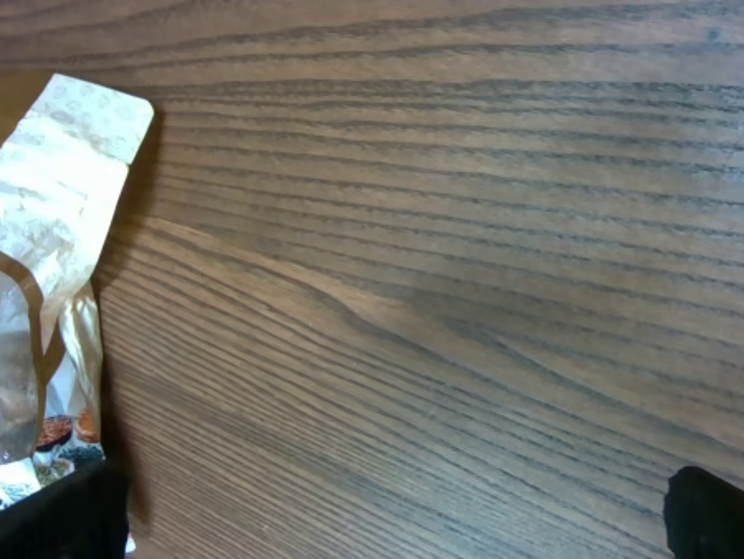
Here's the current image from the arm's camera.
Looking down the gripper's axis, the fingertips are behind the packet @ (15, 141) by 5.4 in.
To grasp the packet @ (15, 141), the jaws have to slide left.
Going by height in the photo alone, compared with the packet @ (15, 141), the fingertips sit lower.
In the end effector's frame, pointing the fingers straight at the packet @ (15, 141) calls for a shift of 6.0 in to the left and 1.6 in up.
